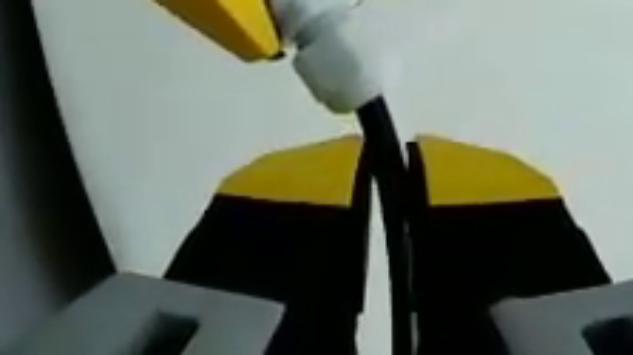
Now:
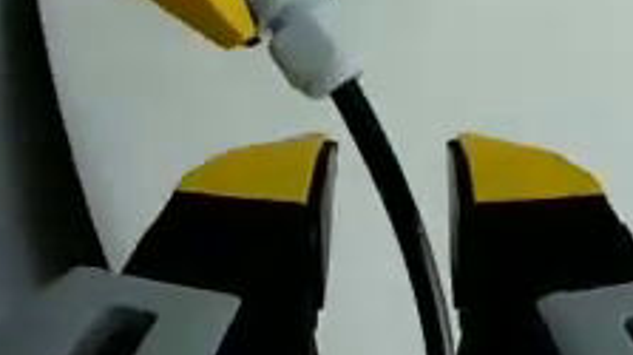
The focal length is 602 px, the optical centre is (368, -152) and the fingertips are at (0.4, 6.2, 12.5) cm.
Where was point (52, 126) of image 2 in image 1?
[45, 114]
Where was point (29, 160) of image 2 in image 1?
[23, 149]
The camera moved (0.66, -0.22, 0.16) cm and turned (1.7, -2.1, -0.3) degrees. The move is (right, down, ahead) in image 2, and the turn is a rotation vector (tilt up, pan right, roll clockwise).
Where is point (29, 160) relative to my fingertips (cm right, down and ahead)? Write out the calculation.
Match in image 1: (23, 149)
Lens distortion: too large to triangulate
Depth ~ 23.7 cm
Right of the camera ~ -17.0 cm
Down from the camera ~ 15.7 cm
Offset = (right, down, depth) - fingertips = (-17.0, 15.7, 23.7) - (0.4, 6.2, 12.5) = (-17.4, 9.5, 11.2) cm
Would closing now pinch that exact spot? no
